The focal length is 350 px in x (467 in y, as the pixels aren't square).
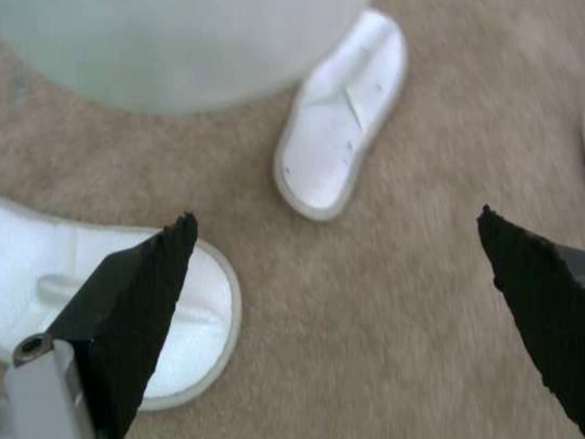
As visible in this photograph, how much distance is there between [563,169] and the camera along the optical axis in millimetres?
466

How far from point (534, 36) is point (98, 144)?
0.675 m

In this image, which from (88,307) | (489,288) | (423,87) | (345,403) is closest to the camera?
(88,307)

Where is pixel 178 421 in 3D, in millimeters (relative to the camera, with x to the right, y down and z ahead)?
(-93, 126, 289)

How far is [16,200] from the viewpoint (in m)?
0.340

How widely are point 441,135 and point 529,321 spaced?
0.397m

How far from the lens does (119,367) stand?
7.9 centimetres

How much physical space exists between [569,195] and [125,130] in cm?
56.6

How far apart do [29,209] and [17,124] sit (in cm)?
8.4

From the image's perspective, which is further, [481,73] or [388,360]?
[481,73]

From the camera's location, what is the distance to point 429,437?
1.019 feet

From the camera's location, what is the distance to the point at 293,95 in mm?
444

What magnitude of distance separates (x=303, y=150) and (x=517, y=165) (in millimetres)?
304

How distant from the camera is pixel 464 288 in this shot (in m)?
0.376

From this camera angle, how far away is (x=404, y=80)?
0.480 m

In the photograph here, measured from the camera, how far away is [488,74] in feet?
1.689

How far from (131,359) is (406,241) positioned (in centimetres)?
34.8

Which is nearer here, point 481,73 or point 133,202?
point 133,202

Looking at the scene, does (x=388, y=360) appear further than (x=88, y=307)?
Yes

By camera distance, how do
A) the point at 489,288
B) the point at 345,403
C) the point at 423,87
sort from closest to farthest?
the point at 345,403, the point at 489,288, the point at 423,87

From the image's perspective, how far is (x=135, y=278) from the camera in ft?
0.286

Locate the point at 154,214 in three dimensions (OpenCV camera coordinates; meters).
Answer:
(-0.138, -0.003, 0.358)

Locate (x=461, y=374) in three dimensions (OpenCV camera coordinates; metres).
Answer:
(0.172, 0.118, 0.338)
